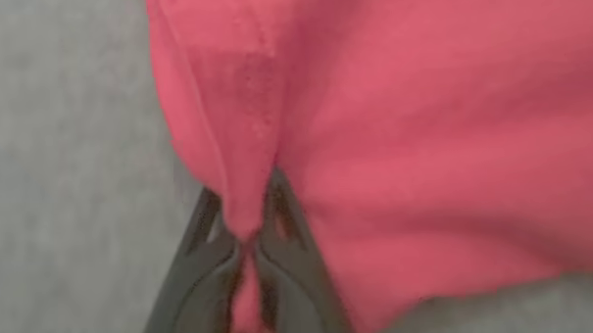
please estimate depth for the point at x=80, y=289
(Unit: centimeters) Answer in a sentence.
The camera is separated from the point at x=80, y=289 by 9.2 centimeters.
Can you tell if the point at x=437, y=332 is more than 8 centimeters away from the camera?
yes
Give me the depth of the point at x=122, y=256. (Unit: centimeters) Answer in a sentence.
The point at x=122, y=256 lies at roughly 9.6 centimeters from the camera.
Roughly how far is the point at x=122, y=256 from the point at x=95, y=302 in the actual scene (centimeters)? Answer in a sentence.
A straight line from the point at x=122, y=256 to the point at x=95, y=302 would be 1.0 centimeters long.
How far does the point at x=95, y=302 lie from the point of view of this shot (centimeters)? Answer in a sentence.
From the look of it, the point at x=95, y=302 is 9.2 centimeters from the camera.
